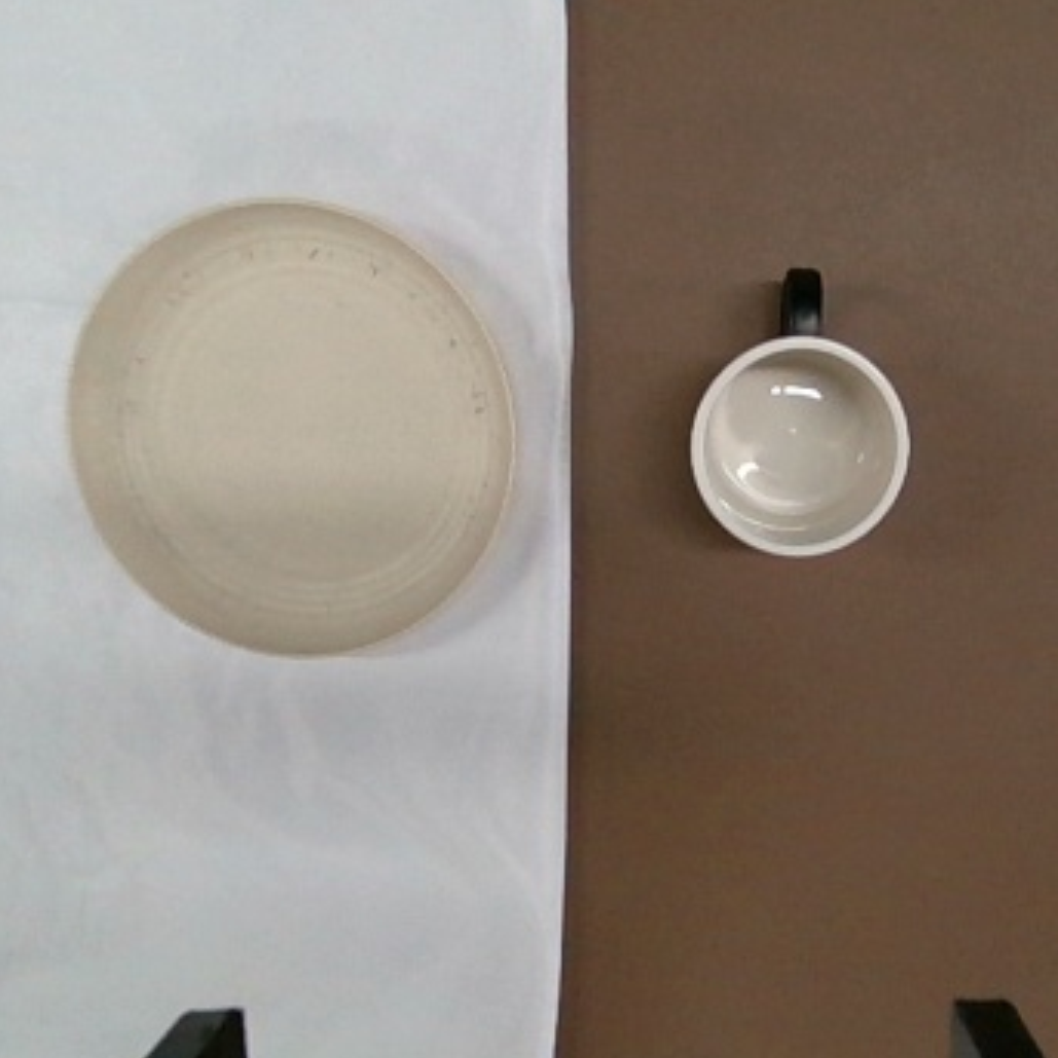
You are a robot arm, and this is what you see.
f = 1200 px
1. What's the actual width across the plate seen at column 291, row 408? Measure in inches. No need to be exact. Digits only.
9
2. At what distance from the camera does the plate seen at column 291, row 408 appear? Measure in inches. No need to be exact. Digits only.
24
